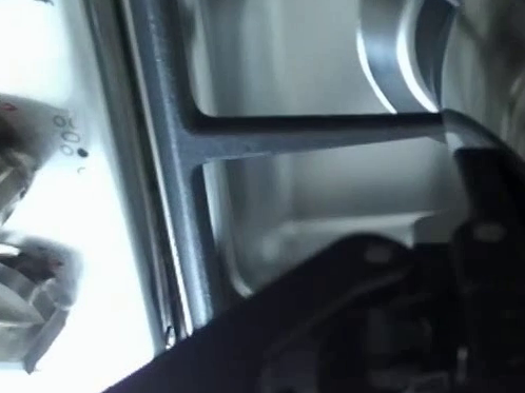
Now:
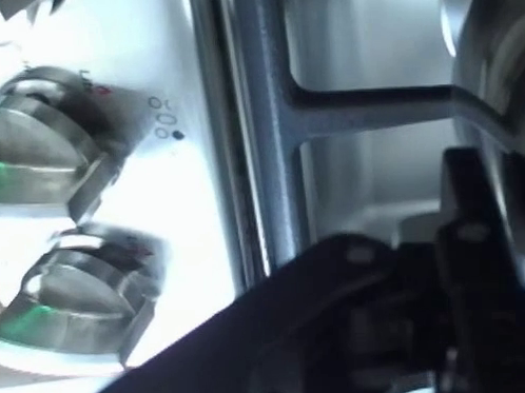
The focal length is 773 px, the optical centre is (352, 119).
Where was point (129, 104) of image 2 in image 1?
[35, 121]
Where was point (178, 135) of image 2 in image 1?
[83, 153]
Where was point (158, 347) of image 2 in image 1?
[71, 354]
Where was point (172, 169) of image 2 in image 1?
[79, 183]
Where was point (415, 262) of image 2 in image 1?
on the gripper
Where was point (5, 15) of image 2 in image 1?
out of view
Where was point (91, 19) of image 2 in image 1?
out of view
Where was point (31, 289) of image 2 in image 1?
out of view
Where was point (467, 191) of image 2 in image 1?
on the gripper
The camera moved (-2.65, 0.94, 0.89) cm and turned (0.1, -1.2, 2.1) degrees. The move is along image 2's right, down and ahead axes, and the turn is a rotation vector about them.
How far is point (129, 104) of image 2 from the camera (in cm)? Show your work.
In image 1: (35, 121)
Lens distortion: small
With the camera's turn undone = (35, 121) rotated by (-0.1, 1.2, -2.1) degrees = (54, 134)
Disparity in x = 54 - 129 = -75 px
Pixels from centre = 54 - 352 = -298 px
Depth = (focal length · move right - pixels from centre · move ahead) / disparity = (773 · (-2.65) - (-298) · 0.89) / (-75) = (-2048.45 - (-265.22)) / (-75) = -1783.23 / (-75) = 23.8 cm
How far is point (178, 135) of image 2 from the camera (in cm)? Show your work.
In image 1: (83, 153)
Lens distortion: small
With the camera's turn undone = (83, 153) rotated by (-0.1, 1.2, -2.1) degrees = (102, 164)
Disparity in x = 102 - 178 = -76 px
Pixels from centre = 102 - 352 = -250 px
Depth = (focal length · move right - pixels from centre · move ahead) / disparity = (773 · (-2.65) - (-250) · 0.89) / (-76) = (-2048.45 - (-222.5)) / (-76) = -1825.95 / (-76) = 24.0 cm
